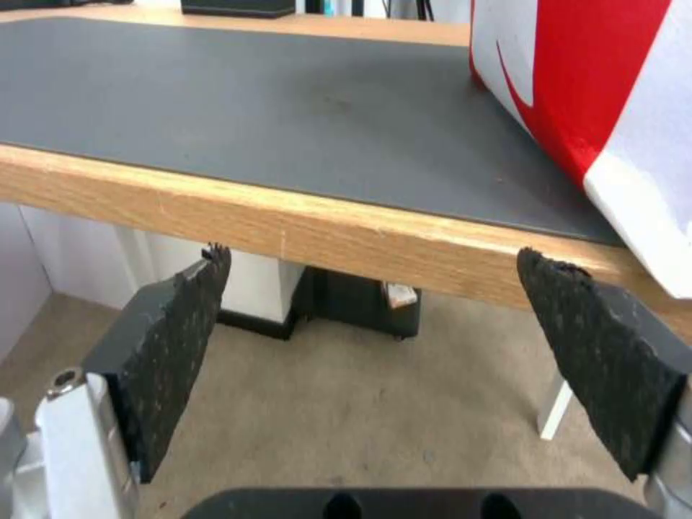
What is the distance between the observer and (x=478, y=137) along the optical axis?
10.30 inches

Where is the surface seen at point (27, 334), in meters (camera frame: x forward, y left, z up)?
(1.238, 1.137, -0.192)

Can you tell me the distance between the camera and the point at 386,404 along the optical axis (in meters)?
1.043

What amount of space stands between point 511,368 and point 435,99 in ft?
3.318

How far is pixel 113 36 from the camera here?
508 millimetres

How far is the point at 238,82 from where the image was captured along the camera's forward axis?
1.158 ft

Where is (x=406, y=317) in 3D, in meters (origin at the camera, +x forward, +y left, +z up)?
(1.207, -0.207, -0.144)

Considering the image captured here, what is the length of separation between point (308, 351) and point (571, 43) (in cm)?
108.3

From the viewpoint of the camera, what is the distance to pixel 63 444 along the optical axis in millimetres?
65

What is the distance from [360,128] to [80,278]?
142.9 cm

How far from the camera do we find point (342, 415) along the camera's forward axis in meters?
1.016

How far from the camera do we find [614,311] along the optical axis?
0.289 feet

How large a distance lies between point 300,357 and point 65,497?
1120 mm

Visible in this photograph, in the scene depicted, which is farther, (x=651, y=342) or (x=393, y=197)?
(x=393, y=197)

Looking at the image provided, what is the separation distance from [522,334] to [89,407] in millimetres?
1380

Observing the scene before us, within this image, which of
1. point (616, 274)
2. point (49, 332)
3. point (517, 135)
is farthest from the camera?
point (49, 332)

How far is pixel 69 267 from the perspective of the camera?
1.277 meters

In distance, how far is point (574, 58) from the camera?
0.157m

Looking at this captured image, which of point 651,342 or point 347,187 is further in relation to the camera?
point 347,187

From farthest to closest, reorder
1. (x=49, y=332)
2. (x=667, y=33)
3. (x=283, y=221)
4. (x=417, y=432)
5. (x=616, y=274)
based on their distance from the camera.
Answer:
(x=49, y=332) → (x=417, y=432) → (x=283, y=221) → (x=616, y=274) → (x=667, y=33)

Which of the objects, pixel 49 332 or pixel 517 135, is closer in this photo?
pixel 517 135

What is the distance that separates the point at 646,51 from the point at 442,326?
1.178 metres

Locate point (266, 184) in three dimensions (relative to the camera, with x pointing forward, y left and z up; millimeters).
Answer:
(208, 48, 35)
